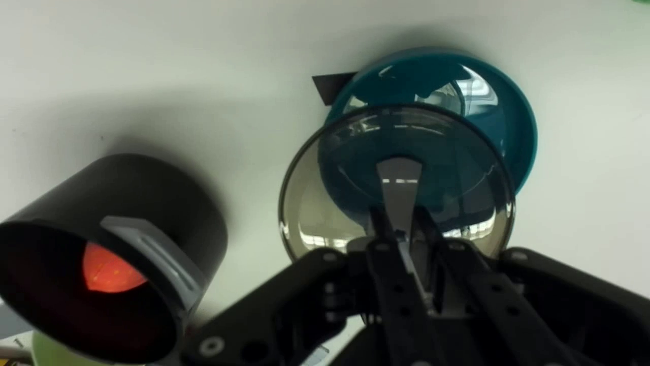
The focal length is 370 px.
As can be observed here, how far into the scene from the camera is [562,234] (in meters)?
0.255

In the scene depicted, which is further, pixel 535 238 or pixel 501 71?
pixel 535 238

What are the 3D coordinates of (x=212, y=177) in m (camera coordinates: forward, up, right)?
(0.256, 0.005, -0.079)

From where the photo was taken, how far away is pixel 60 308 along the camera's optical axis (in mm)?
242

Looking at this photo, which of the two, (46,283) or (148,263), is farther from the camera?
(46,283)

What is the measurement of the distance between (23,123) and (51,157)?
1.06 inches

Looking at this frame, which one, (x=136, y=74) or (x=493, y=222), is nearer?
(x=493, y=222)

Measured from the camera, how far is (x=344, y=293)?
0.398ft

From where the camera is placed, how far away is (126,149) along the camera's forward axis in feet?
0.820

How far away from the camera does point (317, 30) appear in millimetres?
195

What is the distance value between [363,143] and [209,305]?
24.4 centimetres

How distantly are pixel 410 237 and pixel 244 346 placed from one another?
9.8 centimetres

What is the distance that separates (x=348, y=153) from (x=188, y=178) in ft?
0.410

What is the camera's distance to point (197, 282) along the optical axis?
0.193 m

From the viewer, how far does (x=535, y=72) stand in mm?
197

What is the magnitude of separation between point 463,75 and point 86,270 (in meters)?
0.259

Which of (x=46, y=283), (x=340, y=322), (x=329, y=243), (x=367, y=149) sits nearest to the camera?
(x=340, y=322)

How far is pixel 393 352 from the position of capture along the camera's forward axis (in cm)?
7.4

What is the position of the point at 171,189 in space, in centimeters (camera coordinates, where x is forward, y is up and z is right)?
(22.5, -0.4, -9.3)

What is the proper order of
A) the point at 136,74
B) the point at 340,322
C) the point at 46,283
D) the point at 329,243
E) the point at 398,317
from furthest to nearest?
the point at 46,283
the point at 136,74
the point at 329,243
the point at 340,322
the point at 398,317

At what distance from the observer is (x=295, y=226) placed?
190 millimetres

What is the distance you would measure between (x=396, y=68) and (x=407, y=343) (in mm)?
146

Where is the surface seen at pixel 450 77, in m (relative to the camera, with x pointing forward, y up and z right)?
(0.189, 0.054, 0.063)
